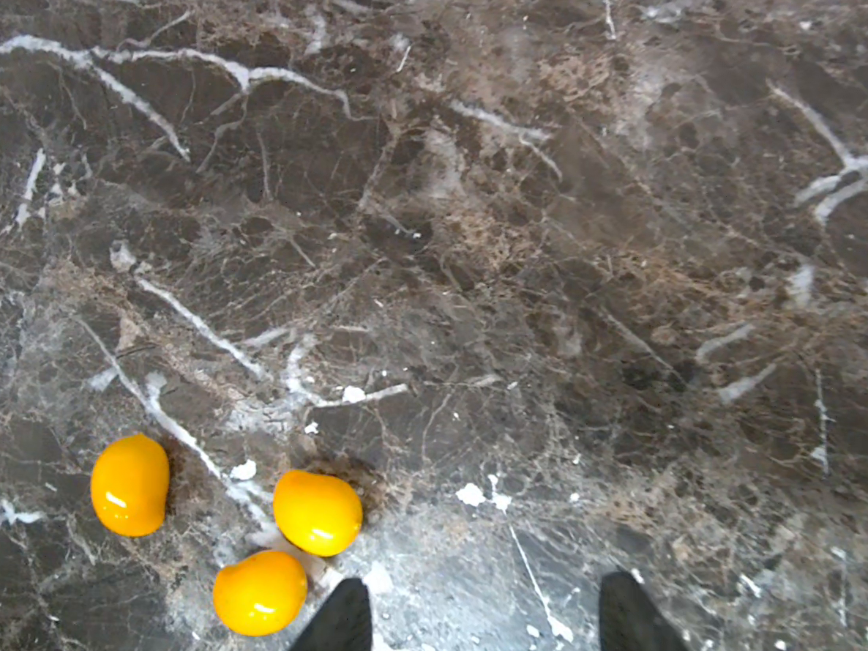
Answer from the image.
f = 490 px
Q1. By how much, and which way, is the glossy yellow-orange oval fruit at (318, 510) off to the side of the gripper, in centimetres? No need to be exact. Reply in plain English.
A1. For the fingers to line up with the glossy yellow-orange oval fruit at (318, 510), the hand should shift 6 cm left.

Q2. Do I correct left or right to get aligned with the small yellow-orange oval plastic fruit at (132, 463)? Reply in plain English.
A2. To reach the small yellow-orange oval plastic fruit at (132, 463), the hand has to go left.

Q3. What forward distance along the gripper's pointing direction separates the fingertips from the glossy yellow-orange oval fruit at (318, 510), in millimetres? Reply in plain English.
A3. The axial distance from the jaws to the glossy yellow-orange oval fruit at (318, 510) is 77 mm.

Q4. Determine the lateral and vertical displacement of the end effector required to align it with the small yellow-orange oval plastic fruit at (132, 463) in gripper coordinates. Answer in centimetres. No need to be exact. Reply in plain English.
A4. The in-plane displacement from the gripper axis to the small yellow-orange oval plastic fruit at (132, 463) amounts to 15 cm left and 6 cm down.

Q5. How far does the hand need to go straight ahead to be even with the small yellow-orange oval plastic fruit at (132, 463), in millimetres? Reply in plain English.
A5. In the pointing direction, the distance still to close between the jaws and the small yellow-orange oval plastic fruit at (132, 463) is 99 mm.

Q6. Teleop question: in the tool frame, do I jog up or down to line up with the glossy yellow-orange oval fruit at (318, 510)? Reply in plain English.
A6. In the gripper's own frame, the vertical direction toward the glossy yellow-orange oval fruit at (318, 510) is down.

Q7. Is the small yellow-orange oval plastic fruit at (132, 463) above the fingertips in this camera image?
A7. Yes.

